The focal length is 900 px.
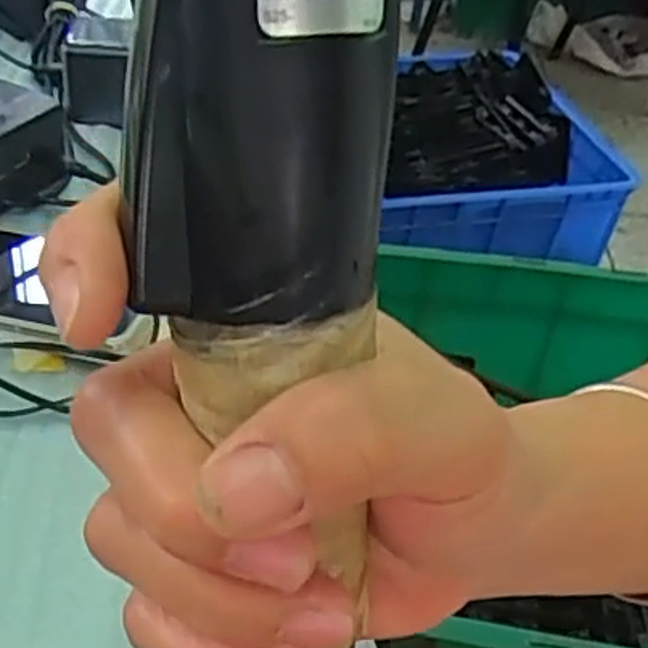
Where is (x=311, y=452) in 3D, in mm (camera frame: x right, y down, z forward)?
(-2, 21, 146)

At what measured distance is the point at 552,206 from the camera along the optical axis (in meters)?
1.441

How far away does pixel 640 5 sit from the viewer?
2633 mm

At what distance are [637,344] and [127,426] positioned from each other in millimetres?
884

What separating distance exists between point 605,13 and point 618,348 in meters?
1.927

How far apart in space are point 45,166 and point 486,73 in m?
1.288

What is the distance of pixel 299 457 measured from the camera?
0.482 feet

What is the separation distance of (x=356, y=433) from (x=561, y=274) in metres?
0.866

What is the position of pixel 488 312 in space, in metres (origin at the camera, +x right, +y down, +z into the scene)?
(0.168, -0.007, 0.980)

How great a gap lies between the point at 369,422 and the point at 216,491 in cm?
2.8

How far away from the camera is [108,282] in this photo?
150 millimetres

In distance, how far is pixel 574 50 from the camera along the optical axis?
268.2 centimetres

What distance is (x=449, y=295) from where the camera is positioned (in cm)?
97.4

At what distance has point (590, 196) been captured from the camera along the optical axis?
145.0 centimetres

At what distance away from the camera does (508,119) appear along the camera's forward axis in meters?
1.612

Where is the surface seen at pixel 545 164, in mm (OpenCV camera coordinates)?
(351, -247, 1566)

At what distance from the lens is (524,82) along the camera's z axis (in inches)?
65.61
